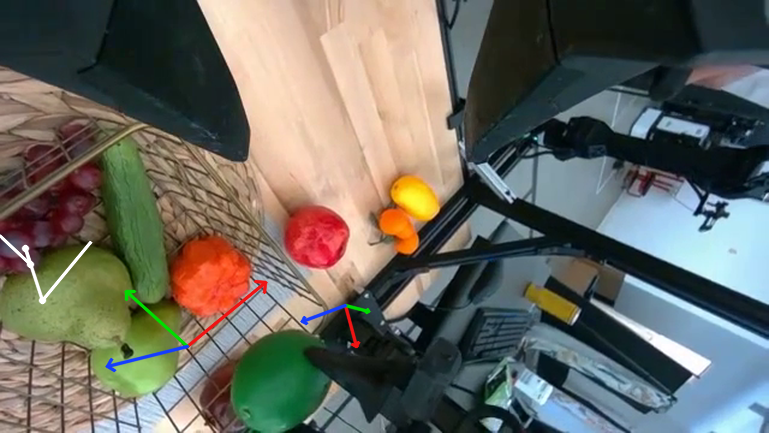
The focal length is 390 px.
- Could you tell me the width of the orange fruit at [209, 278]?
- 7.9 centimetres
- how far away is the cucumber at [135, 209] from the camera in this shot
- 32.0 centimetres
